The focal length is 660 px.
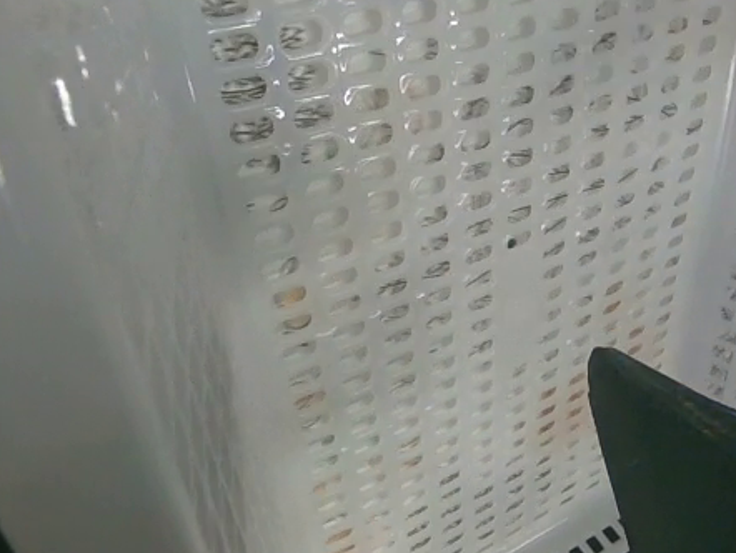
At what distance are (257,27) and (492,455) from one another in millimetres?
193

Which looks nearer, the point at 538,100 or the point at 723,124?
the point at 538,100

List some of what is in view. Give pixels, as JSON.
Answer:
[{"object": "basket wall", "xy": [84, 293]}]

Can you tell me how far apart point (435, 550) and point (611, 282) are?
0.14m

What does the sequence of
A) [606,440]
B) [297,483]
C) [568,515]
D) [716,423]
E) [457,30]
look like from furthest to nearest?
1. [568,515]
2. [297,483]
3. [457,30]
4. [606,440]
5. [716,423]

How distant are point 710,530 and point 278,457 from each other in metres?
0.15

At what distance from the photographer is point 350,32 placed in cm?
16.3

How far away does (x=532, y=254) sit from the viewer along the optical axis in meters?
0.23

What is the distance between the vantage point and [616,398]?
0.418ft

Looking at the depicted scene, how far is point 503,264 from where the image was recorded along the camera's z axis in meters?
0.22

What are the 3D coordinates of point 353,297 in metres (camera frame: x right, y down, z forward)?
(-0.004, 0.006, 0.200)

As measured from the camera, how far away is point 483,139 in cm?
19.6

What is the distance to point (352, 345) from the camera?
0.682 ft

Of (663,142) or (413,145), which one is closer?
(413,145)

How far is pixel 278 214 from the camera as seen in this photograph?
0.18 metres

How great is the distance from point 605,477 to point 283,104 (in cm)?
25.8

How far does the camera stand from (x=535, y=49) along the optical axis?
7.50 inches

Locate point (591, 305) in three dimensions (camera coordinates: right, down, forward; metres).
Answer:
(0.090, 0.012, 0.257)
